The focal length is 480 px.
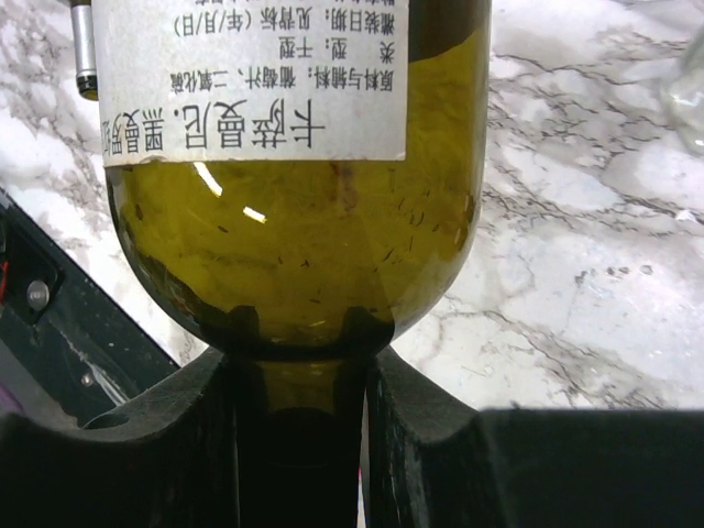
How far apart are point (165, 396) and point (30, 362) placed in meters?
0.488

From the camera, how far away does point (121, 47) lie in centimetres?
6.9

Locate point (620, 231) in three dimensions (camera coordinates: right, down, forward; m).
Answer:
(0.165, -0.020, 0.301)

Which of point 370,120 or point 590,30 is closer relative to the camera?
point 370,120

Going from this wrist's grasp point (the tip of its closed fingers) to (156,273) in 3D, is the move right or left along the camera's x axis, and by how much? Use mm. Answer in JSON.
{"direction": "left", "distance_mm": 19}

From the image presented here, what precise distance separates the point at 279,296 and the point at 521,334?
0.908 feet

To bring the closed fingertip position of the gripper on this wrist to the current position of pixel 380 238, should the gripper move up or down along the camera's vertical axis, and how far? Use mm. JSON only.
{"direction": "up", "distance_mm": 24}

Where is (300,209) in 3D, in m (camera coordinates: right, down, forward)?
(-0.008, -0.008, 0.069)

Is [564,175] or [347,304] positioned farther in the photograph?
[564,175]

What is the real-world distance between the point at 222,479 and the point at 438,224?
0.067m

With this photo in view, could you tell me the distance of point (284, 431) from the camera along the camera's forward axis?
9.5 centimetres

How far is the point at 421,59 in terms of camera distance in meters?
0.072

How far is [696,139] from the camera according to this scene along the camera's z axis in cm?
28.8

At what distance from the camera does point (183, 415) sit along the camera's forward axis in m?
0.073

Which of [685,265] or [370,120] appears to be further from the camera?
[685,265]

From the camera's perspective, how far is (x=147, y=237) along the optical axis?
0.247 ft

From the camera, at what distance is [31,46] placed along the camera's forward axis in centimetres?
46.7

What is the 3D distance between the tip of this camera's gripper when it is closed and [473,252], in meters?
0.206

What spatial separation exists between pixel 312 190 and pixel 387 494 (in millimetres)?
51

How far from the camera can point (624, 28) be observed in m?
0.300

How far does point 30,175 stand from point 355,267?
522mm

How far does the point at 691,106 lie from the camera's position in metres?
0.289

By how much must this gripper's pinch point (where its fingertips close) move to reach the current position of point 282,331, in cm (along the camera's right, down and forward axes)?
(0.2, -0.9, -7.0)

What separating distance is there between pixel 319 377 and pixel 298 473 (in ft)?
0.078

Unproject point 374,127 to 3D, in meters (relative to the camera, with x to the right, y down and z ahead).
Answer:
(0.003, -0.020, 0.070)
